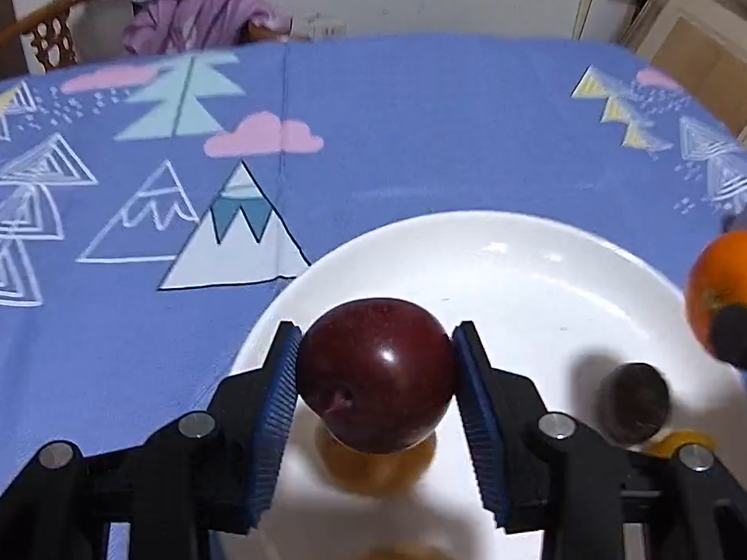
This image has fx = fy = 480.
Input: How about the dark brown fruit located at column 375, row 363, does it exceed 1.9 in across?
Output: Nope.
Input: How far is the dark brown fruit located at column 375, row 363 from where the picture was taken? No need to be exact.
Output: 4 in.
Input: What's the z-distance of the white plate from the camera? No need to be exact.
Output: 10 in.
